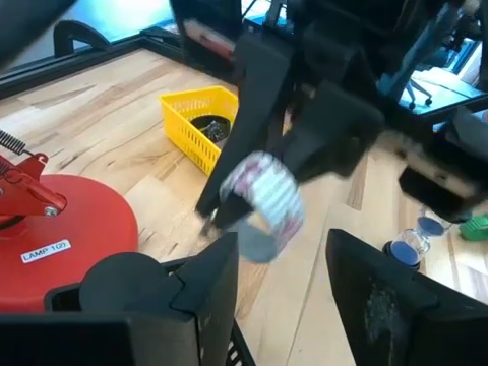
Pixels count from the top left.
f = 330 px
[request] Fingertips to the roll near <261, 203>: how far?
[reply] ~0.9 inches
